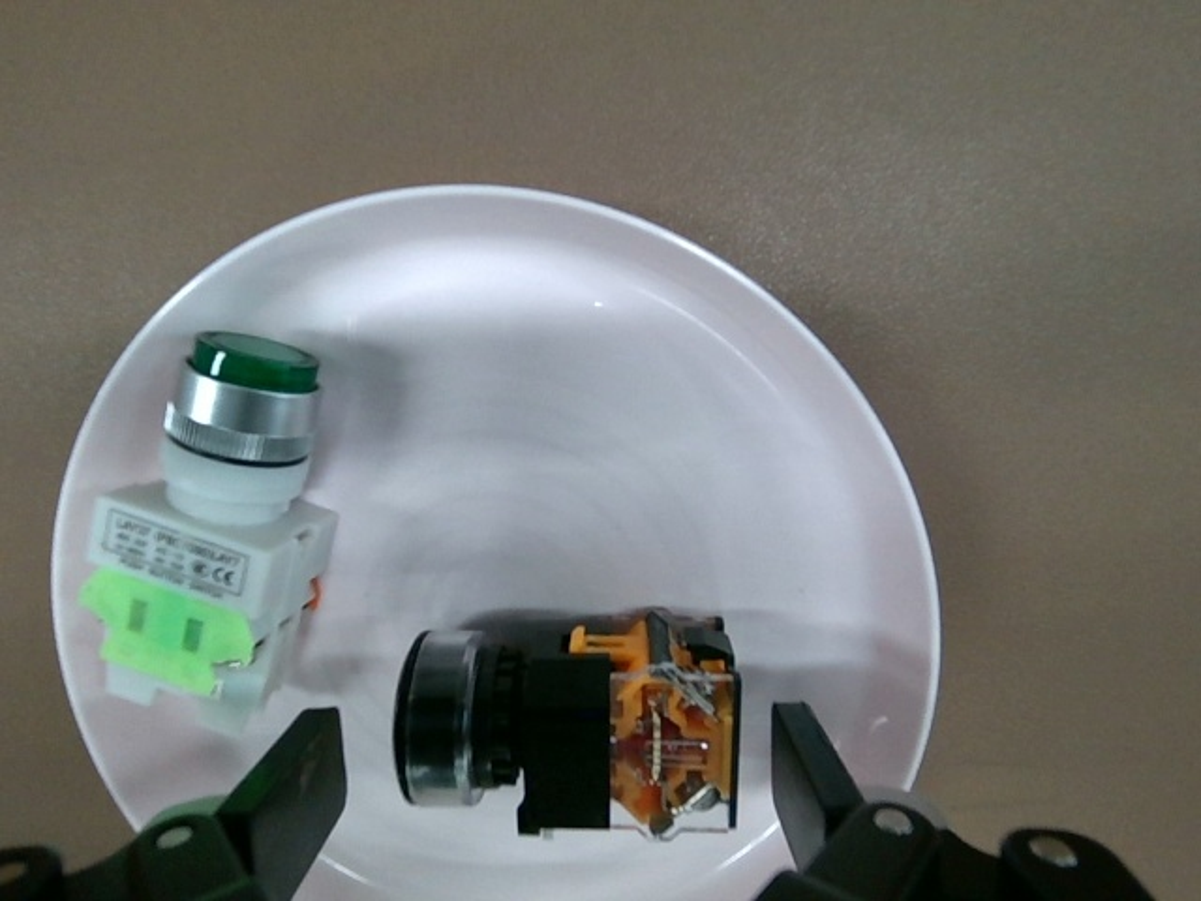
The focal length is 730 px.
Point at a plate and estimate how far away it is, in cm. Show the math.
Location: (577, 417)
Edge pixels: (55, 543), (926, 543)
Size in pixels = 926 - 55 = 871 px
True size ~ 17.9 cm
Depth = focal length * true size / size in pixels = 730 * 17.9 / 871 = 15.0 cm
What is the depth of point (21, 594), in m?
0.178
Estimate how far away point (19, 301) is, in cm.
16.3
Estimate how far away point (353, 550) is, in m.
0.166
